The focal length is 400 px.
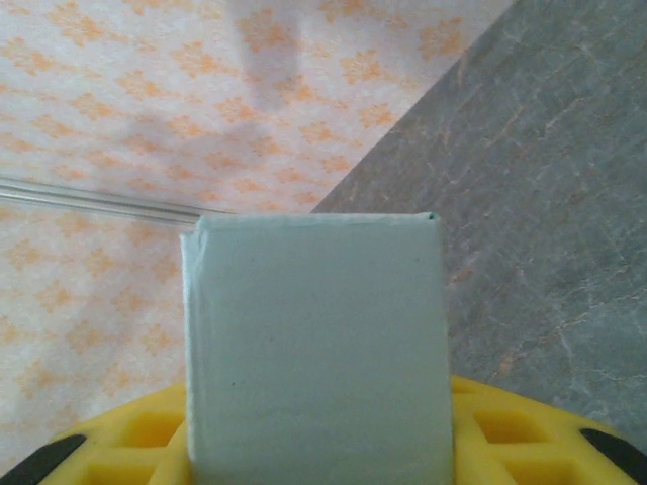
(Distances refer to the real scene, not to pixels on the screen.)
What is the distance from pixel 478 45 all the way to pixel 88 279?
75.1 cm

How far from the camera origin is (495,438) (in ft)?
0.23

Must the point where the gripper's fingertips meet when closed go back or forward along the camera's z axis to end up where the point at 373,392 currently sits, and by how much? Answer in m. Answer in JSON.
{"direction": "back", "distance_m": 0.033}

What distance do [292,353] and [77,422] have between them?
795mm

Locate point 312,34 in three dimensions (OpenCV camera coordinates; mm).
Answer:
(-16, -225, 432)

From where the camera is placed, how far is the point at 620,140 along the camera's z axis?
0.28m

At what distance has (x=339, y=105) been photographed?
0.54 meters

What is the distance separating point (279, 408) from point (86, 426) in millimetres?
36

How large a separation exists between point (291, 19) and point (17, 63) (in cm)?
33.8

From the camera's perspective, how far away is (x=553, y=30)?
34.3 cm

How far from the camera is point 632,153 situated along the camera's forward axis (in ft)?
0.89

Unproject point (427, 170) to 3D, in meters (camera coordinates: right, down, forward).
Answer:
(0.123, -0.085, 0.489)

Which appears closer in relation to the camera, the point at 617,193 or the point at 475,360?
the point at 617,193

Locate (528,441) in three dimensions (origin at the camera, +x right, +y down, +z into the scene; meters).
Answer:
(0.033, 0.033, 0.063)

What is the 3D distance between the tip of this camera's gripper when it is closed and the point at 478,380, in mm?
326

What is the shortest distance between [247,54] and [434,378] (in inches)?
18.73

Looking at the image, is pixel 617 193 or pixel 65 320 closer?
pixel 617 193

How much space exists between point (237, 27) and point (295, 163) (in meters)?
0.28

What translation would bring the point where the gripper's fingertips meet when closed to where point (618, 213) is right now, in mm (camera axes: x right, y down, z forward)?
(203, -53, 181)

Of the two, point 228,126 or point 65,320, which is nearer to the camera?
point 228,126

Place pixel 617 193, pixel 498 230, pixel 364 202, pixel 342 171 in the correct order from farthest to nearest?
pixel 342 171, pixel 364 202, pixel 498 230, pixel 617 193

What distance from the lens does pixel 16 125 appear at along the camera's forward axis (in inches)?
22.83

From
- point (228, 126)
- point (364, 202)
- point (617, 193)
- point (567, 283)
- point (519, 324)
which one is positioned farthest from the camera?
point (364, 202)

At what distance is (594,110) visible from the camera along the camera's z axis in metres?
0.30

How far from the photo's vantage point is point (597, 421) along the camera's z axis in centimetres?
26.8

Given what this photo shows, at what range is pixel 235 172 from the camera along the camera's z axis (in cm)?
71.1

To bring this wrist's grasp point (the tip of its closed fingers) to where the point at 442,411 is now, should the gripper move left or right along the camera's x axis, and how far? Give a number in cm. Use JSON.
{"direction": "right", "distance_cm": 1.7}
